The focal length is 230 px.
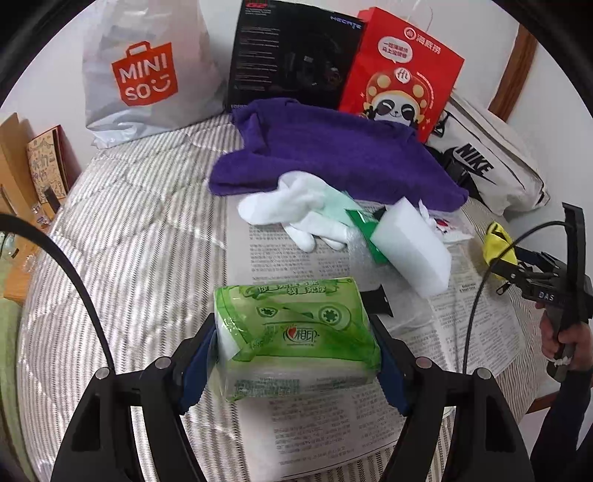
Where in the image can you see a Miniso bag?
[145, 71]

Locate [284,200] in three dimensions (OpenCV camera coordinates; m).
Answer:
(-0.007, -0.046, 0.178)

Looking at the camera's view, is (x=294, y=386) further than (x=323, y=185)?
No

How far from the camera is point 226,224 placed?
0.204 metres

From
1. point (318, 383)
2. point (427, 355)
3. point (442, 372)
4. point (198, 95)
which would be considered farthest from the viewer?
point (198, 95)

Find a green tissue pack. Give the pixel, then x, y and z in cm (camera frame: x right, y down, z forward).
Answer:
(297, 334), at (0.2, 3.2, 9.2)

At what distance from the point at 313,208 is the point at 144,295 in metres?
0.158

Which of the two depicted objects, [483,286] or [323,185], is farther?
[483,286]

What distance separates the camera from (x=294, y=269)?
0.191 meters

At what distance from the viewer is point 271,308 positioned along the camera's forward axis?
9.8 centimetres

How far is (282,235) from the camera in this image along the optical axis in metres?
0.208

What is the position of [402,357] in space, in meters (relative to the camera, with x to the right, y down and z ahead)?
(0.043, 0.040, 0.076)

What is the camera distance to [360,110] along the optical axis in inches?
14.30

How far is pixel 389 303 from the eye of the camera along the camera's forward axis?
0.187 metres

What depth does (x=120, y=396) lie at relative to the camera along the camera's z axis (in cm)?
5.4

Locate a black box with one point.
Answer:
(293, 56)

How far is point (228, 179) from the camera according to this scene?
0.694 ft

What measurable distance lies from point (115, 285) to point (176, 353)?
12.7 centimetres

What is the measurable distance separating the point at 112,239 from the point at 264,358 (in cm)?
19.6

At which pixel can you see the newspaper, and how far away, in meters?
[282, 260], 0.194 meters

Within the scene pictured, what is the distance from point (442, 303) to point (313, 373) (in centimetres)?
18.8
